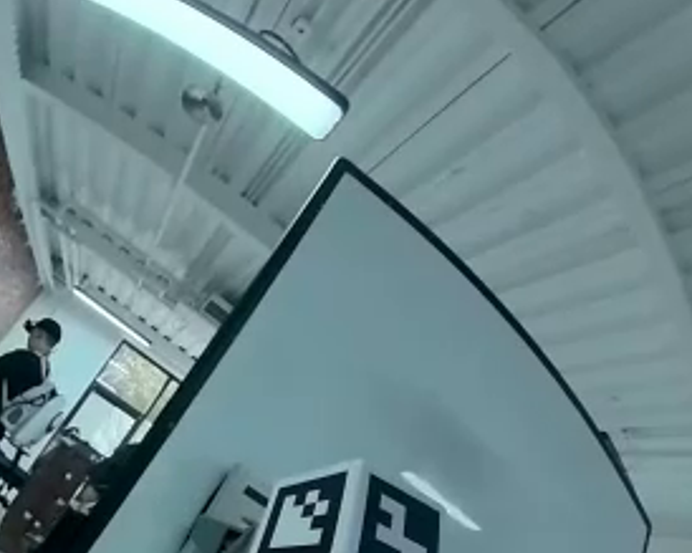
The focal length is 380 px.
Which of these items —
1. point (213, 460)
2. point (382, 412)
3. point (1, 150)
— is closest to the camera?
point (213, 460)

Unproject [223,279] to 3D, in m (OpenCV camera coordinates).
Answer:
(-1.039, -0.006, 3.286)

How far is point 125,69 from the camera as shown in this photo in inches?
78.78

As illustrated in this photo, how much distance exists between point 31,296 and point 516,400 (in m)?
5.609

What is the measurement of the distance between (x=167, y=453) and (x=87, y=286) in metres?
4.755

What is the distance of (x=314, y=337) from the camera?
0.460 m

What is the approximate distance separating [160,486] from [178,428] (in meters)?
0.061

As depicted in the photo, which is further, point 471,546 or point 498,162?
point 498,162

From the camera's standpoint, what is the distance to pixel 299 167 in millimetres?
2212

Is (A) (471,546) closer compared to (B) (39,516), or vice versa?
(A) (471,546)

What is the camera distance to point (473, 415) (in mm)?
568

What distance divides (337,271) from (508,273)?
1886 millimetres

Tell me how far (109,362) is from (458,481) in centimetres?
494.7

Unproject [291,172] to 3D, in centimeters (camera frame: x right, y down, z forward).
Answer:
(-28.3, -59.1, 225.5)

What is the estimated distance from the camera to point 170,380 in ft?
15.529

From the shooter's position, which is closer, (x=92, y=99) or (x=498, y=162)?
(x=498, y=162)

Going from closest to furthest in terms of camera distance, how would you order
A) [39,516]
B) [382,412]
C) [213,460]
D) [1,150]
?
[213,460] < [382,412] < [39,516] < [1,150]

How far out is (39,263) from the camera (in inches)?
143.37

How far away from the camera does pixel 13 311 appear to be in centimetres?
376.4

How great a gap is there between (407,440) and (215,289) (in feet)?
10.559

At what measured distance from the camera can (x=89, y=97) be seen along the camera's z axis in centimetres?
215.0

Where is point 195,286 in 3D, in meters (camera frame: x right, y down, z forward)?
(-1.405, 0.054, 3.536)

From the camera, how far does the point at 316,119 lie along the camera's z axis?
146.3 centimetres
